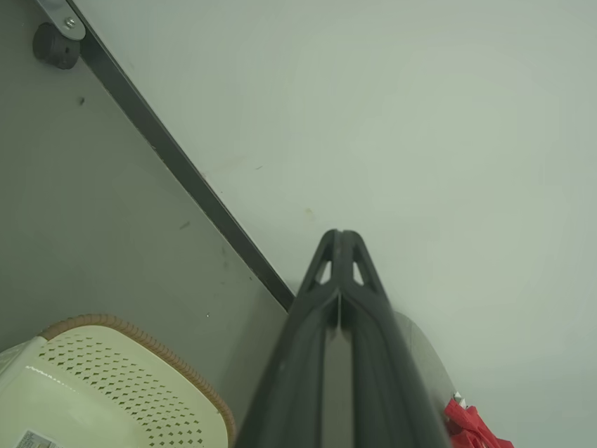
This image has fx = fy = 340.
| lens-to-point at (8, 162) distance | 49.7 centimeters |
| the point at (535, 420) distance from lens | 95.3 centimeters |
| the point at (542, 83) depth value | 46.0 centimeters |
| which nearer the point at (396, 195) vs the point at (43, 189) | The point at (43, 189) |
| the point at (237, 81) camera distance | 59.2 centimeters |
| 3D dist the point at (542, 83) to the point at (8, 162) | 76.7 centimeters |
| depth to the point at (268, 196) | 72.0 centimeters |
| d(the point at (43, 189), the point at (396, 195)) | 56.9 centimeters |
